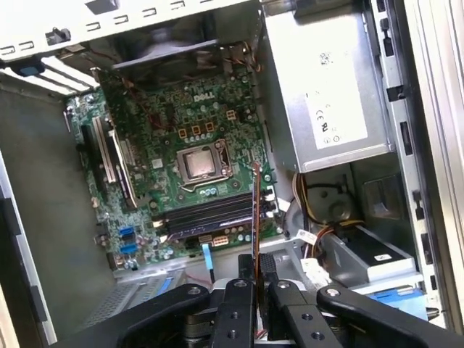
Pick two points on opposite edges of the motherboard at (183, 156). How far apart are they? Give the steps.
True span ≈ 24.3 cm
Edges: (85, 176), (263, 141)
Span in the image = √((263 − 85)² + (176 − 141)²) = 181 px
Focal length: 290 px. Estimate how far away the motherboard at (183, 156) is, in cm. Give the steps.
Distance from the camera = focal length × true span / span in the image = 290 × 24.3 / 181 = 38.9 cm
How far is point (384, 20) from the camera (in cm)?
21.5
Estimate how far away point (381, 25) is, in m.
0.216
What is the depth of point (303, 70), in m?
0.230
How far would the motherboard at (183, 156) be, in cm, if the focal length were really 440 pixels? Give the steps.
Distance from the camera = focal length × true span / span in the image = 440 × 24.3 / 181 = 59.1 cm
